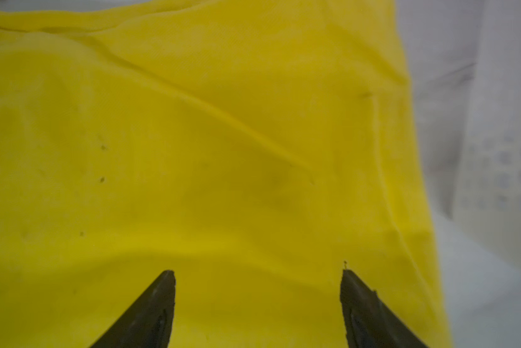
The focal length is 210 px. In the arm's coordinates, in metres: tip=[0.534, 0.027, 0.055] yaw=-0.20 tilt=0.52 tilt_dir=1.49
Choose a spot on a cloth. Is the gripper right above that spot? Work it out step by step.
Cloth: pixel (189, 132)
Spot straight below the gripper: (249, 239)
Offset right in the image ≈ -0.043 m
Offset up in the image ≈ 0.071 m
Image right, in the arm's axes = (cos(yaw), sin(yaw)) = (cos(-0.20), sin(-0.20)) = (0.980, -0.199)
Image up, in the arm's axes = (-sin(yaw), cos(yaw)) = (0.199, 0.980)
Move = offset right × image right + offset up × image up = -0.043 × (0.980, -0.199) + 0.071 × (0.199, 0.980) = (-0.028, 0.078) m
Target = tip + move = (0.534, 0.027) + (-0.028, 0.078) = (0.506, 0.105) m
Distance to move = √((-0.028)² + 0.078²) = 0.083 m
Lined up (within 0.02 m)? 0.083 ≥ 0.02, so no
